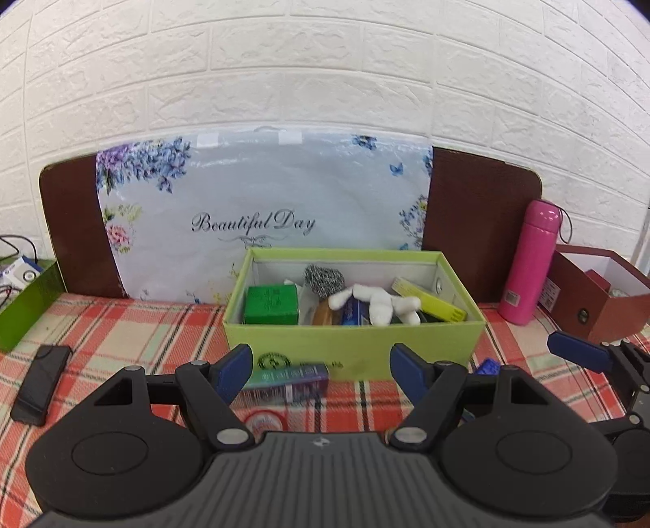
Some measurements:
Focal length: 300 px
Which is the closer of the two, the counter @ 122,325 or the green box @ 354,345? -> It looks like the green box is nearer.
Work out how far the purple carton @ 287,382 is from the camera's viewpoint. -> 28.8 cm or so.
Range to the spot at 417,278? -> Close to 44.0 cm.
Depth check: which is nearer the camera, the spot at 360,104 or the spot at 326,377? -> The spot at 326,377, by the look of it.
Can you tell me whether the spot at 167,320 or the spot at 78,366 is closer to the camera? -> Closer: the spot at 78,366
For this image, determine the depth of the spot at 237,146. -> Close to 34.6 cm.
Find the distance between the spot at 369,56 and the camera. -> Roughly 31.1 cm from the viewpoint.
